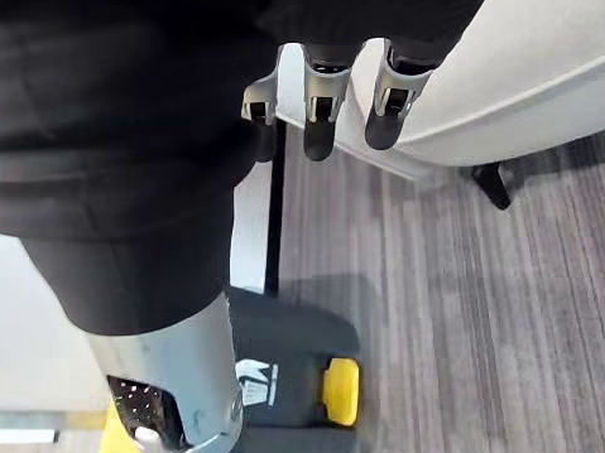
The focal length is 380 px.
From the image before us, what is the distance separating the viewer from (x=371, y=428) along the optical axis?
0.782 m

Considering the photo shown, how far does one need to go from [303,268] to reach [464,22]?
1.015 m

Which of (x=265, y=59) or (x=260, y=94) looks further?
(x=260, y=94)

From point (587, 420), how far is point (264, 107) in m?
0.649

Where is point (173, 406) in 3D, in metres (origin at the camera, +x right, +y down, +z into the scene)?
(-0.025, 0.035, 0.072)

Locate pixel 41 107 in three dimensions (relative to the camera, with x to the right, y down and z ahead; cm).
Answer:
(-3.1, -1.4, 4.2)

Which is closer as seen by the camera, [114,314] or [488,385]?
[114,314]

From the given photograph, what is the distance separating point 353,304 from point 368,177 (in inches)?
12.60

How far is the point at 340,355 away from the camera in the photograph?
82.4 centimetres

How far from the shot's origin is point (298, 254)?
3.675 feet

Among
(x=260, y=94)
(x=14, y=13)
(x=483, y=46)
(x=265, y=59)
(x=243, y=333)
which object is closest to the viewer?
(x=14, y=13)

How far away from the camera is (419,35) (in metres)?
0.085

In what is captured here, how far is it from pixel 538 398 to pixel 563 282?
6.95 inches

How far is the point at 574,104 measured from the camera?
0.388 m

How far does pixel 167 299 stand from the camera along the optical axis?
59 mm

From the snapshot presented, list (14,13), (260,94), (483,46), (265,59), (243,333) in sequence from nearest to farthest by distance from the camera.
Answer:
(14,13), (265,59), (260,94), (483,46), (243,333)

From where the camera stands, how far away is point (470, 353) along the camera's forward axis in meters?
0.688

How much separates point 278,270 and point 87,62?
1.146m

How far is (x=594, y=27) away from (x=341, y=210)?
0.731m

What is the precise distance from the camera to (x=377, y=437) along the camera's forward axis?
0.766 metres

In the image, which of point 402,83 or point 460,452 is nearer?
point 402,83

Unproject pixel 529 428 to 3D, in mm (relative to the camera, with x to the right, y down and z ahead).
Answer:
(331, 297, 596)

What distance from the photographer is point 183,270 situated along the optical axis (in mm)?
57
